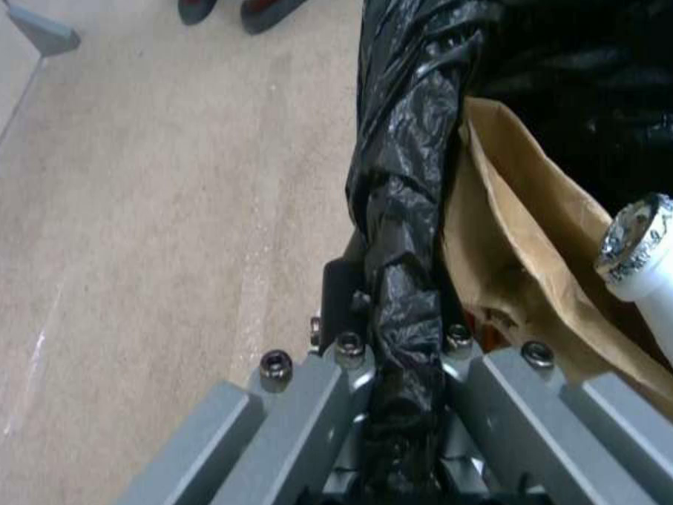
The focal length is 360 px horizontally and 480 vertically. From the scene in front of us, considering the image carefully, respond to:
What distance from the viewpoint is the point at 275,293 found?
542 mm

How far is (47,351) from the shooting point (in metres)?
0.626

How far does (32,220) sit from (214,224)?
0.484 metres

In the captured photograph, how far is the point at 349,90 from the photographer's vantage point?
659 mm

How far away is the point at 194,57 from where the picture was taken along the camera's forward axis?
843 mm

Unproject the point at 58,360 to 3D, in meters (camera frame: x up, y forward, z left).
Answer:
(-0.140, 0.611, 0.476)

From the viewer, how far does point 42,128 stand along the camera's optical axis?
92.7 cm

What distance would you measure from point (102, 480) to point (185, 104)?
0.556 metres

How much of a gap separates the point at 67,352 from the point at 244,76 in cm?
50.8

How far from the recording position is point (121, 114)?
2.766ft

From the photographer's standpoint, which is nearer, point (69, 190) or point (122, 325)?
point (122, 325)

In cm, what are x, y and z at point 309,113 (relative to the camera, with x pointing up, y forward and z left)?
(19.0, 66.6, 5.0)

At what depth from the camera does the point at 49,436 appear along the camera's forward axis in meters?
0.560

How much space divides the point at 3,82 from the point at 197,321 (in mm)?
953

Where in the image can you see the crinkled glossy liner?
[406, 211]

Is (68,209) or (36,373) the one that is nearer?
(36,373)

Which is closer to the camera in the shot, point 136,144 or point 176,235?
point 176,235

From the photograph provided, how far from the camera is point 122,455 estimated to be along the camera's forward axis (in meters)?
0.511
